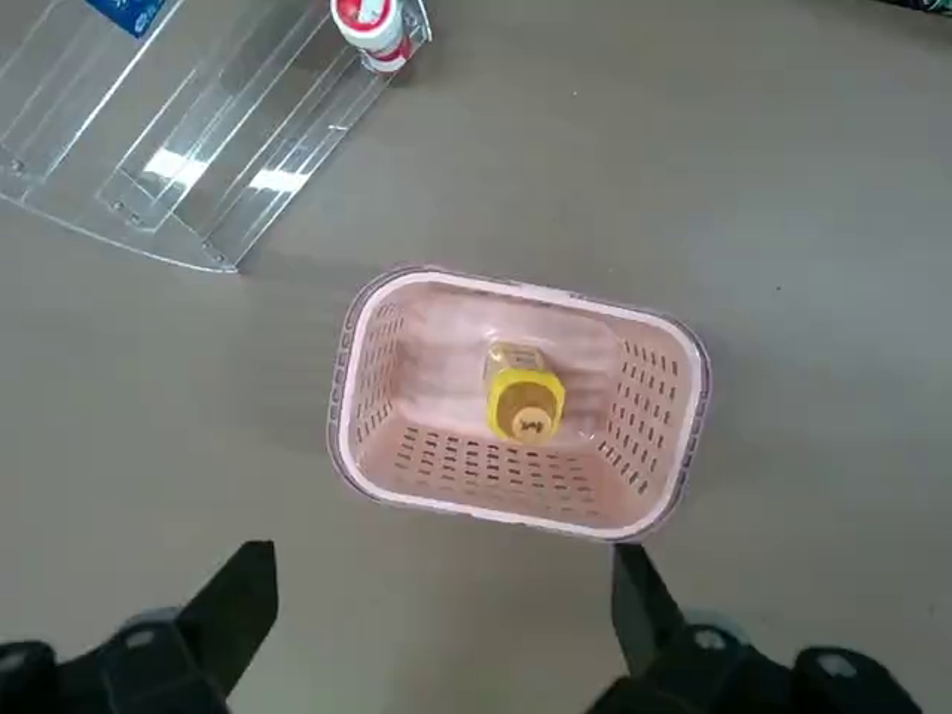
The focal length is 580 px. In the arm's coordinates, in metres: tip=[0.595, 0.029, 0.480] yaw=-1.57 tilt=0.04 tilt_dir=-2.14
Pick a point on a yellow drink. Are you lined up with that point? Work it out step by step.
Yellow drink: pixel (521, 394)
Spot straight below the gripper: (462, 346)
Gap right in the image ≈ 0.047 m
Gap up in the image ≈ -0.016 m
Image right, in the arm's axes = (cos(yaw), sin(yaw)) = (cos(-1.57), sin(-1.57)) = (0.001, -1.000)
Image up, in the arm's axes = (-sin(yaw), cos(yaw)) = (1.000, 0.001)
Move = gap right · image right + gap up · image up = 0.047 · (0.001, -1.000) + (-0.016) · (1.000, 0.001) = (-0.016, -0.047) m
Goal = tip + move = (0.595, 0.029) + (-0.016, -0.047) = (0.579, -0.018) m
Length of the move = √((-0.016)² + (-0.047)²) = 0.050 m
Lined up (within 0.02 m)? 0.050 ≥ 0.02, so no
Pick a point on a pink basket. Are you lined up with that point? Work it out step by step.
Pink basket: pixel (493, 470)
Spot straight below the gripper: (462, 346)
Gap right in the image ≈ 0.029 m
Gap up in the image ≈ -0.103 m
Image right, in the arm's axes = (cos(yaw), sin(yaw)) = (cos(-1.57), sin(-1.57)) = (0.001, -1.000)
Image up, in the arm's axes = (-sin(yaw), cos(yaw)) = (1.000, 0.001)
Move = gap right · image right + gap up · image up = 0.029 · (0.001, -1.000) + (-0.103) · (1.000, 0.001) = (-0.103, -0.029) m
Goal = tip + move = (0.595, 0.029) + (-0.103, -0.029) = (0.492, 0.000) m
Length of the move = √((-0.103)² + (-0.029)²) = 0.107 m
Lined up (within 0.02 m)? 0.107 ≥ 0.02, so no
